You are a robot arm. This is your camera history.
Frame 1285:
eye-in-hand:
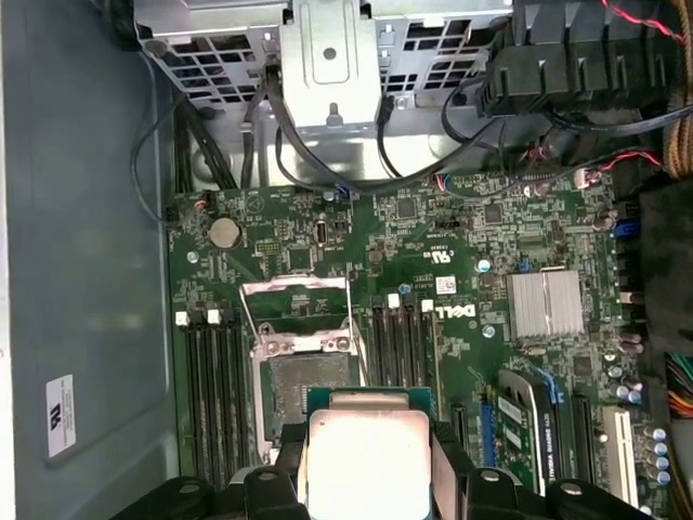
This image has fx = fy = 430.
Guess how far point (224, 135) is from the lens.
roughly 12.3 in
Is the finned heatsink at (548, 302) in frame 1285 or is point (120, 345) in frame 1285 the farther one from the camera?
the finned heatsink at (548, 302) in frame 1285
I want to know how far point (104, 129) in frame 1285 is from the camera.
roughly 8.8 in
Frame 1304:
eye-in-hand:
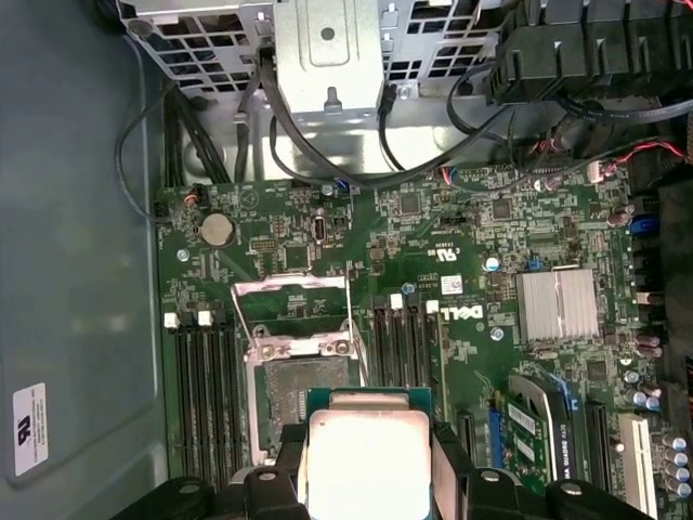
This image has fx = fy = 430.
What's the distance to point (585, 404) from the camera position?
roughly 10.4 in
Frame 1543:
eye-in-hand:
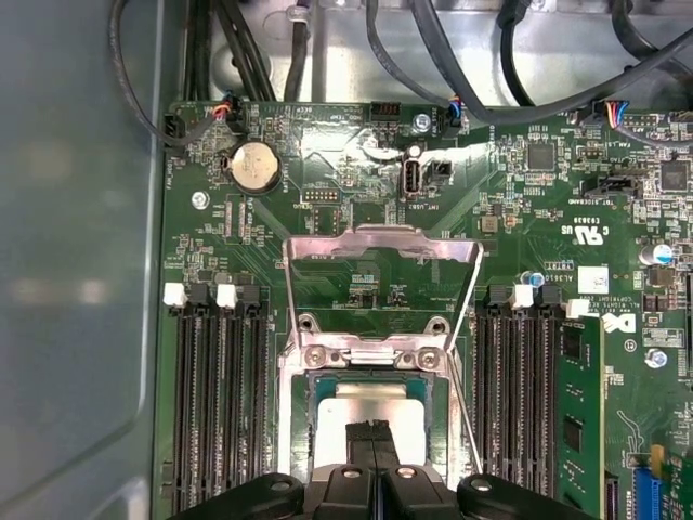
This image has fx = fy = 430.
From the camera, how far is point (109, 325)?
roughly 5.9 in
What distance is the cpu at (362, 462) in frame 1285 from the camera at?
roughly 5.8 in
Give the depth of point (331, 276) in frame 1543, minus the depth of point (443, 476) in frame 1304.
2.1 in
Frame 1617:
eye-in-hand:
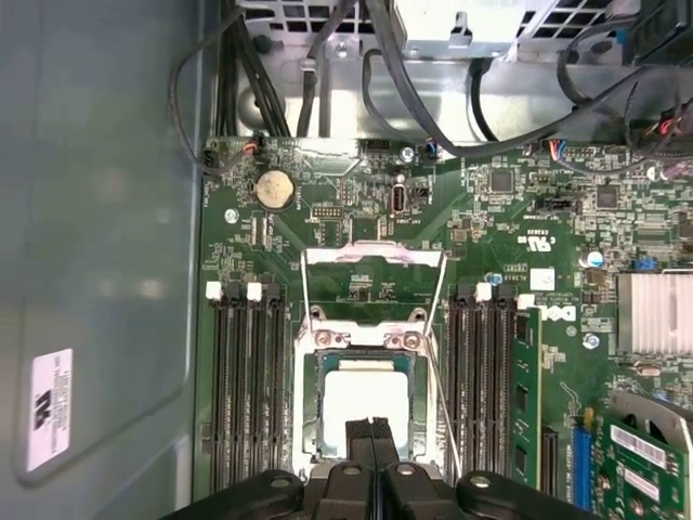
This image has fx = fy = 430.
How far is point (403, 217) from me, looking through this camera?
roughly 9.1 in
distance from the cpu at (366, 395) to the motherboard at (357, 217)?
roughly 3.7 in
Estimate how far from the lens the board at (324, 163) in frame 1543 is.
roughly 7.3 in
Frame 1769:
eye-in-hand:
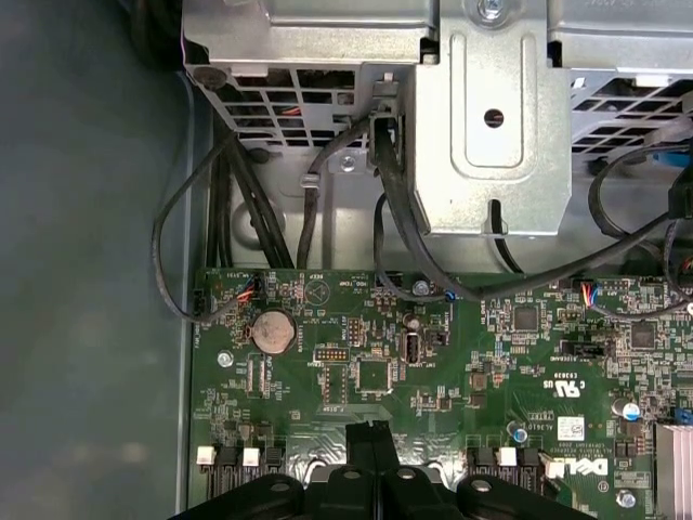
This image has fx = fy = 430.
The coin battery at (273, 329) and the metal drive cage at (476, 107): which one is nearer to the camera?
the metal drive cage
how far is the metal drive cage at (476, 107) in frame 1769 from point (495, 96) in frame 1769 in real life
roughly 0.3 in
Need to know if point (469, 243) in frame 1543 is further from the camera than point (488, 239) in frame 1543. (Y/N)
N
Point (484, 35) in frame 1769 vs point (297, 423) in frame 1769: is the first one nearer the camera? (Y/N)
Y
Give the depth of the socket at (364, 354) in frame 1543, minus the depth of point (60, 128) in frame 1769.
2.5 in
